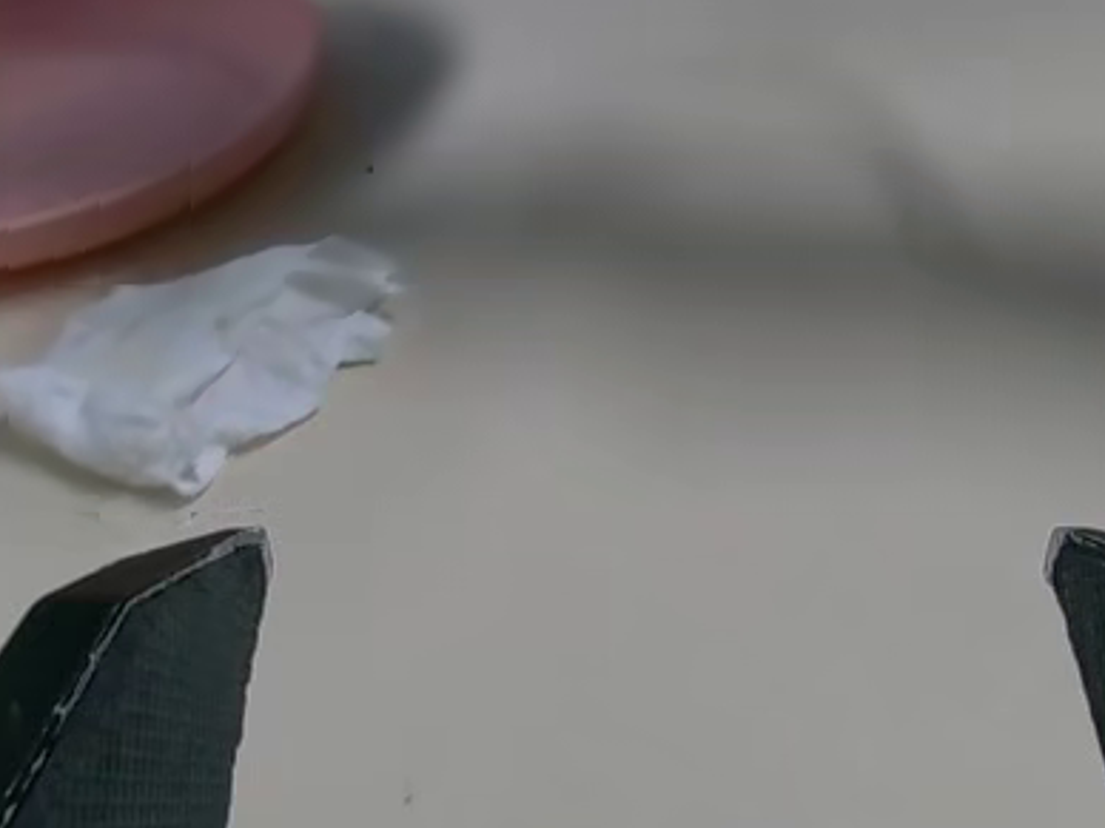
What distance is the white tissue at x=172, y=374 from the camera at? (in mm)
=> About 283 millimeters.
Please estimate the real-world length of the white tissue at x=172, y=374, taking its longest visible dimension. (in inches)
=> Around 4 inches long.
